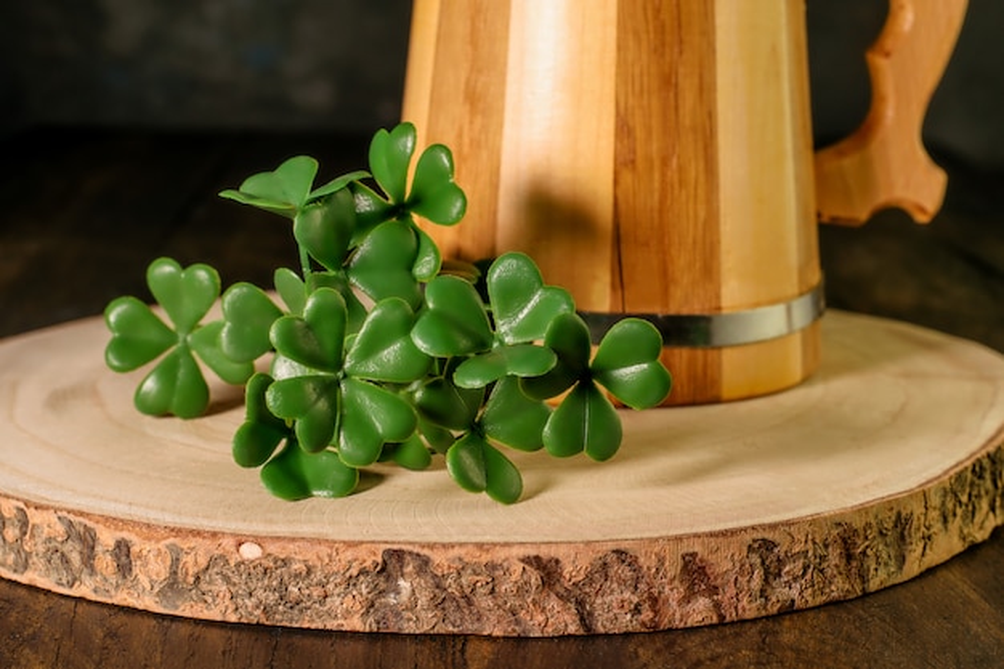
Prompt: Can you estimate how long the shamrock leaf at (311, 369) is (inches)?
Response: around 1.7 in

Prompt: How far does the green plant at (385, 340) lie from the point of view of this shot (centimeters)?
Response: around 59.3 cm

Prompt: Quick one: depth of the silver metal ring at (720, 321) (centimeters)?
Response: around 68.6 cm

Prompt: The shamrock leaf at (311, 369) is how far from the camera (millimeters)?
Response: around 598 mm

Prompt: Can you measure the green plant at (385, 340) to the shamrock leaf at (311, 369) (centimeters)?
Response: around 2.2 cm

